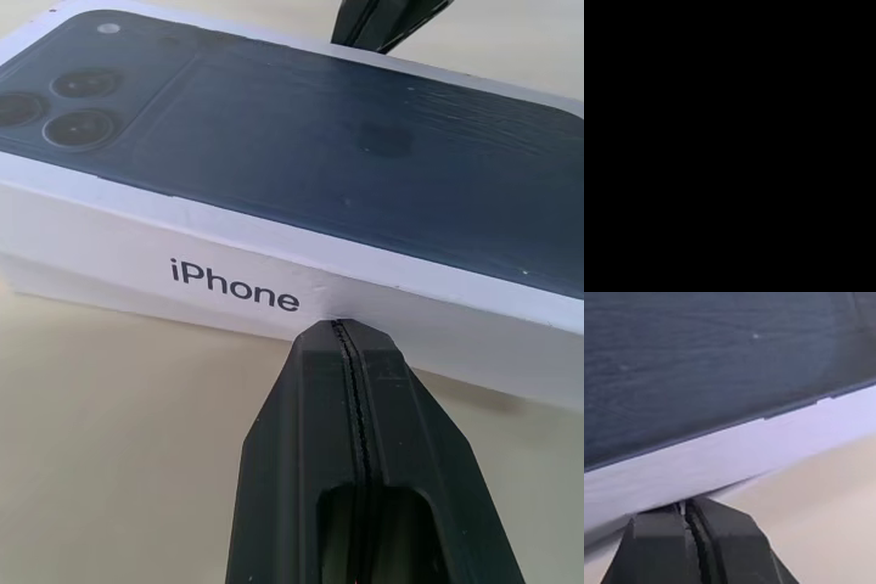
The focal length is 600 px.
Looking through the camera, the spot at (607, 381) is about 8.7 centimeters away.
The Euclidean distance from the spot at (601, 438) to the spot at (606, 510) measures 1.1 centimeters.
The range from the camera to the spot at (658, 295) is 9.2 centimeters.
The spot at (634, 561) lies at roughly 7.4 centimeters from the camera.
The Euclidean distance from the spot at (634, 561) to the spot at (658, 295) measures 4.2 centimeters.
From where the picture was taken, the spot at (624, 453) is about 8.8 centimeters away.
